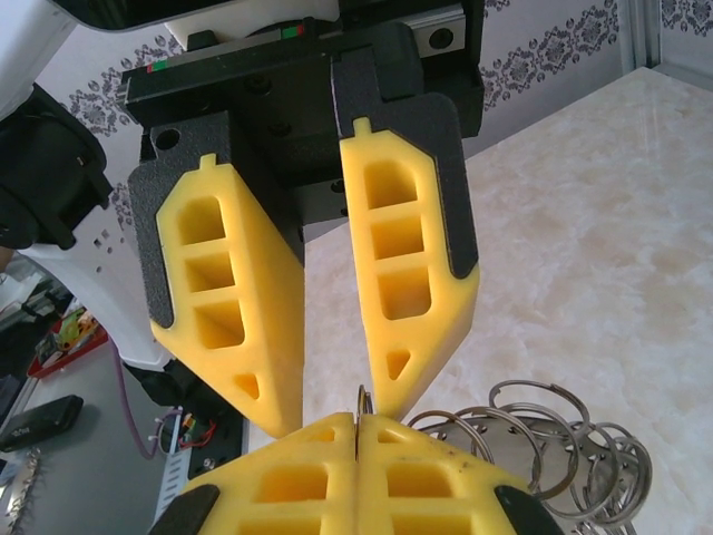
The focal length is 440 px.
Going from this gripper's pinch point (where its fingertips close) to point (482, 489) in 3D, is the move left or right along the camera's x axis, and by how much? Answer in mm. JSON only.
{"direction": "right", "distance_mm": 17}

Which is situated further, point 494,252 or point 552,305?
point 494,252

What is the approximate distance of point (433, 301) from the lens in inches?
3.58

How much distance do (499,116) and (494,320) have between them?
0.416 m

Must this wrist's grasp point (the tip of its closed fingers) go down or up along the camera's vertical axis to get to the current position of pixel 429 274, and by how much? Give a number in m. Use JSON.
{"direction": "up", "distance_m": 0.035}

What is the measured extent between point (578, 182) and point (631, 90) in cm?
20.6

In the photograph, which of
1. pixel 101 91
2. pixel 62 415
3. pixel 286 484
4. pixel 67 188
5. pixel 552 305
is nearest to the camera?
pixel 286 484

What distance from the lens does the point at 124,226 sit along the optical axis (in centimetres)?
76.7

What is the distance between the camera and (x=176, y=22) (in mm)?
114

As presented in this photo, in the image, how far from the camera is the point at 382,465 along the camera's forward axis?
2.73 inches

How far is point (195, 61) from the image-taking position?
0.108m

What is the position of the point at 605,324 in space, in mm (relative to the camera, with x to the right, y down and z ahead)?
(238, 50, 417)

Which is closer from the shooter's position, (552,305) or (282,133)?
(282,133)

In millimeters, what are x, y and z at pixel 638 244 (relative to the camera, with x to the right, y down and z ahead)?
(298, -29, 459)

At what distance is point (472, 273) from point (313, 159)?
0.067 meters

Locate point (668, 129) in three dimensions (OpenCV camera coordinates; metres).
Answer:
(0.396, -0.180, 0.550)

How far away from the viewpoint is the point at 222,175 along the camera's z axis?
0.100m

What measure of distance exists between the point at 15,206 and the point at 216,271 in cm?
27.3

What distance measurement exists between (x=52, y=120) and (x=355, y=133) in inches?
12.52

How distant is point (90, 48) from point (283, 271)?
65.4 cm

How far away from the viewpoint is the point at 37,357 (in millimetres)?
933

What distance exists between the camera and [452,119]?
0.093 m

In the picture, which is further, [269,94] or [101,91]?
[101,91]

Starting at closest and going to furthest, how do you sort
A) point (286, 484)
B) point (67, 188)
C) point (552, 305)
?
point (286, 484) < point (67, 188) < point (552, 305)

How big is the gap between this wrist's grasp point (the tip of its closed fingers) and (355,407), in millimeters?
411

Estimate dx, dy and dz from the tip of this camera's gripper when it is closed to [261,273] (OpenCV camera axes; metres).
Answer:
(-0.023, -0.035, 0.010)

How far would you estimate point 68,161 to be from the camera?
1.039 ft
